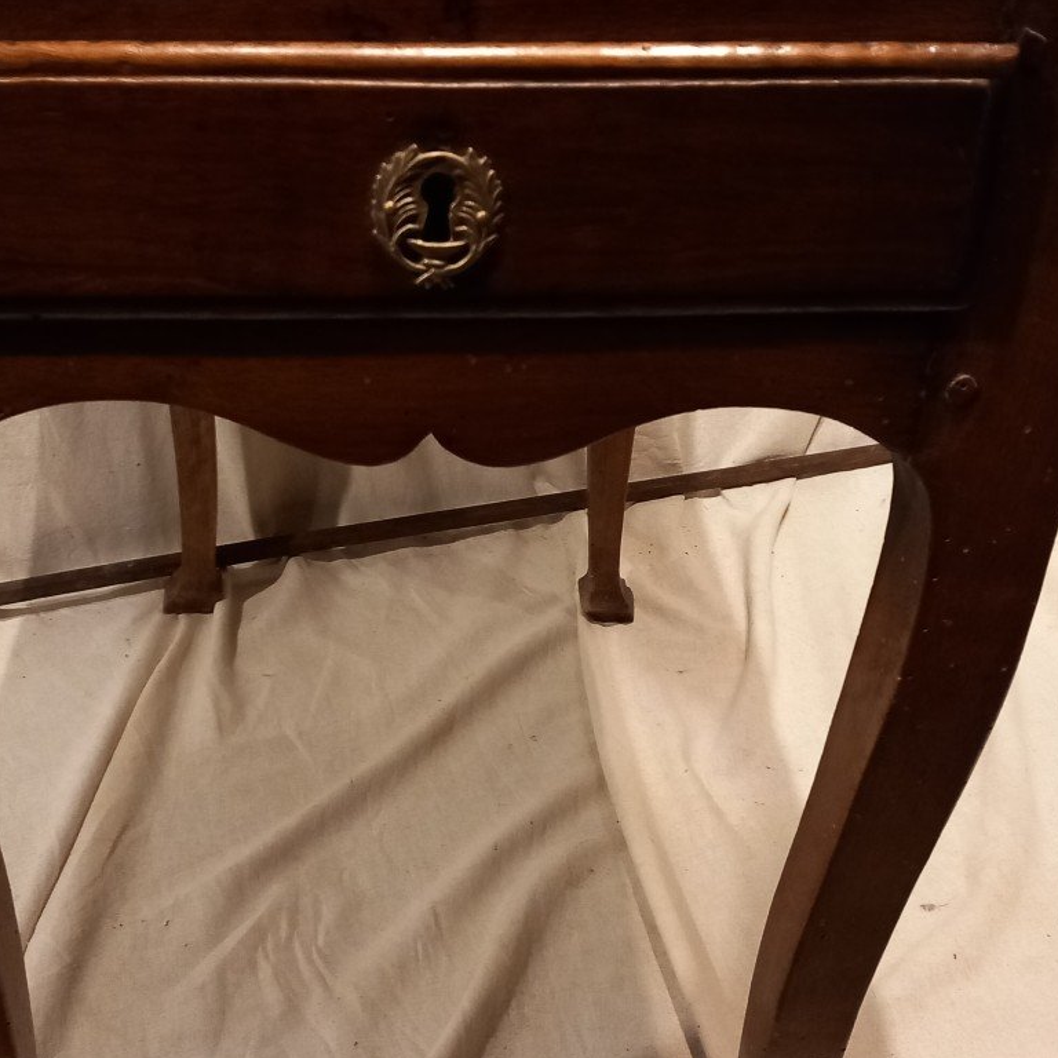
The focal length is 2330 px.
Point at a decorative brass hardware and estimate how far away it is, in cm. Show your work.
Pixel: (436, 212)
Endpoints: (429, 288), (441, 150)
Apparent size = sqrt((441 - 429)^2 + (288 - 150)^2) = 139 px
Physical size ≈ 4.4 cm
Distance = focal length * physical size / apparent size = 2330 * 4.4 / 139 = 73.8 cm
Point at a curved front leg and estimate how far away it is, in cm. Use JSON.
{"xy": [867, 857], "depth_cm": 92.5}
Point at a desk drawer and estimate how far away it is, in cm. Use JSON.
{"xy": [518, 175], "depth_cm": 74.8}
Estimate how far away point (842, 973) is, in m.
0.970
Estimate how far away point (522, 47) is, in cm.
73.3
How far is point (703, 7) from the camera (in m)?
0.734
